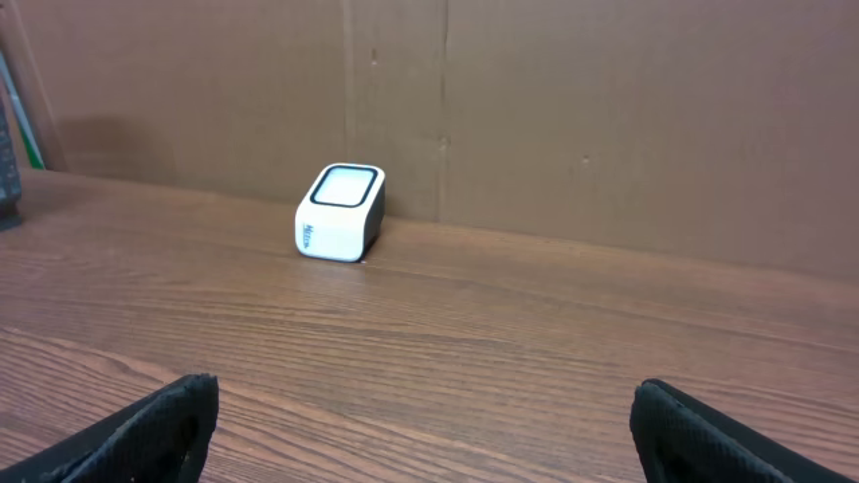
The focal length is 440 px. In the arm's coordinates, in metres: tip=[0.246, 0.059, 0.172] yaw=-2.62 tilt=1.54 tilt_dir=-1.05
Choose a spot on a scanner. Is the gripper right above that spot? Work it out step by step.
Scanner: at (341, 212)
Spot straight below the gripper: below the image
Offset right in the image ≈ -0.100 m
Offset up in the image ≈ 0.408 m
Image right, in the arm's axes = (cos(yaw), sin(yaw)) = (cos(-2.62), sin(-2.62)) = (-0.867, -0.498)
Image up, in the arm's axes = (-sin(yaw), cos(yaw)) = (0.498, -0.867)
Move = offset right * image right + offset up * image up = -0.100 * (-0.867, -0.498) + 0.408 * (0.498, -0.867) = (0.290, -0.304) m
New position = tip + move = (0.246, 0.059) + (0.290, -0.304) = (0.536, -0.245) m
Distance to move = sqrt(0.290^2 + (-0.304)^2) = 0.420 m
Lined up (within 0.02 m)? 0.420 >= 0.02, so no
